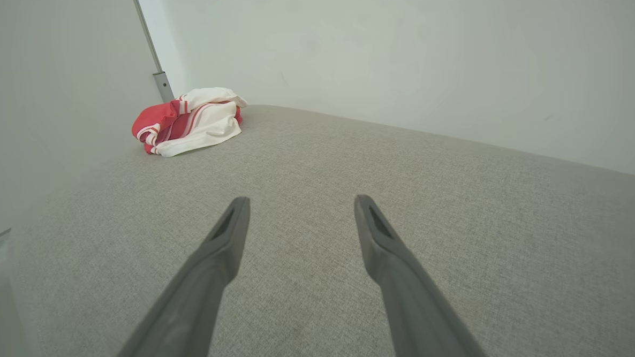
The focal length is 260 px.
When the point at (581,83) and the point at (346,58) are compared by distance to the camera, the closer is the point at (581,83).
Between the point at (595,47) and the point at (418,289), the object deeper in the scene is the point at (595,47).
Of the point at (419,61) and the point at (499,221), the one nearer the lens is the point at (499,221).
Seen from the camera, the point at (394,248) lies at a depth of 8.1 cm.
